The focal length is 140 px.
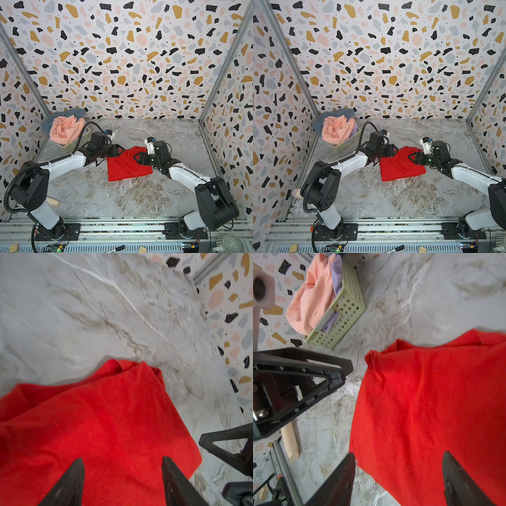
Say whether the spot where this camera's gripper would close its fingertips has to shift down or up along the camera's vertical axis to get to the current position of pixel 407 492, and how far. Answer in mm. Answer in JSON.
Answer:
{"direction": "down", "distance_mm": 79}

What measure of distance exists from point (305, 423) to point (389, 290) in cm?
46.1

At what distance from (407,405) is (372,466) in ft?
0.340

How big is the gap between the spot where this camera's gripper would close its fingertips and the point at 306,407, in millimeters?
95

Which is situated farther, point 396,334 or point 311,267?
point 311,267

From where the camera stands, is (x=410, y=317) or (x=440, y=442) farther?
(x=410, y=317)

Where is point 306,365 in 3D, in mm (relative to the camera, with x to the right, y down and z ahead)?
(-62, -11, 133)

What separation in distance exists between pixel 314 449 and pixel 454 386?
405 millimetres

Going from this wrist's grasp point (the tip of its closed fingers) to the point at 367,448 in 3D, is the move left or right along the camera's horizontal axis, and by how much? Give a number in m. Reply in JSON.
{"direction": "left", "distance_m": 0.030}

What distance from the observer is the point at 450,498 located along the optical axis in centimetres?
7.6

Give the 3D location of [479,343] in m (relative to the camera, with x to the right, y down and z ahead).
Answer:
(0.133, -0.044, 0.171)

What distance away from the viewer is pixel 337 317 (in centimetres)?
41.9

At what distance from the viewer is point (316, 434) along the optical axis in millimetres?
430

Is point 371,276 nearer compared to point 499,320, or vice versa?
point 499,320

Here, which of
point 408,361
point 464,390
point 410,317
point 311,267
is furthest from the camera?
point 311,267

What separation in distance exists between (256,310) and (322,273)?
12.23 inches

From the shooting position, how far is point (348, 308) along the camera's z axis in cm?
40.9

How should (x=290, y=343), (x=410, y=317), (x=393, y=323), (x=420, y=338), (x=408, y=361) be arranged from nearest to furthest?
(x=408, y=361), (x=420, y=338), (x=410, y=317), (x=393, y=323), (x=290, y=343)

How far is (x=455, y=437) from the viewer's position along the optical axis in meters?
0.149

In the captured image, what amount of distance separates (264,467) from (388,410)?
2.332ft

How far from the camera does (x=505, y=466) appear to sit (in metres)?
0.114

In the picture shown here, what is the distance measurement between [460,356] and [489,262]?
0.158m

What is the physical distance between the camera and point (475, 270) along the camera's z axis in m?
0.211

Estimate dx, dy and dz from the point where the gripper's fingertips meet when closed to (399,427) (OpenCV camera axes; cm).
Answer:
(1.8, 1.5, 10.6)

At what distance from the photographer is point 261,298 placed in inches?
6.08

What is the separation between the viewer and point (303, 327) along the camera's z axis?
0.428 metres

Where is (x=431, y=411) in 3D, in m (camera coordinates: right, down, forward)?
(0.068, 0.039, 0.176)
